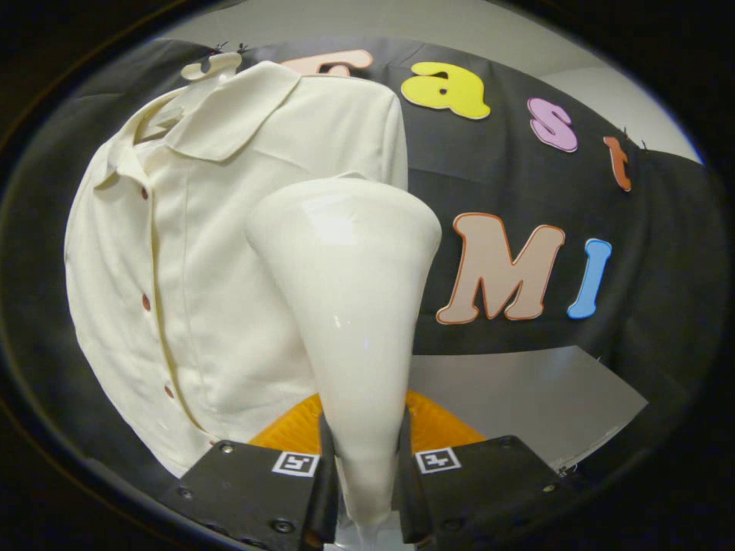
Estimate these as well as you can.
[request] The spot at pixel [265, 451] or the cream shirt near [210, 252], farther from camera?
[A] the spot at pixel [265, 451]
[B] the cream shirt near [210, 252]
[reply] [B] the cream shirt near [210, 252]
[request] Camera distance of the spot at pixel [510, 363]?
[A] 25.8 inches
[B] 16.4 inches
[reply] [B] 16.4 inches
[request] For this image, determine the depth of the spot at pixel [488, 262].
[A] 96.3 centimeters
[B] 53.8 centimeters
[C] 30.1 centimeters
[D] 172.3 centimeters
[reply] [B] 53.8 centimeters
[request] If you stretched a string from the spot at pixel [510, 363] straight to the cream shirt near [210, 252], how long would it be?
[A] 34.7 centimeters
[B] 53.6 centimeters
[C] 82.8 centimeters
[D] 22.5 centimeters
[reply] [B] 53.6 centimeters
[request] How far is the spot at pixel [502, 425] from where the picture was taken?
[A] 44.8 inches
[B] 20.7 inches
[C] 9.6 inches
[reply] [C] 9.6 inches
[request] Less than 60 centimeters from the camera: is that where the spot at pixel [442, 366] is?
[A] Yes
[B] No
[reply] [A] Yes
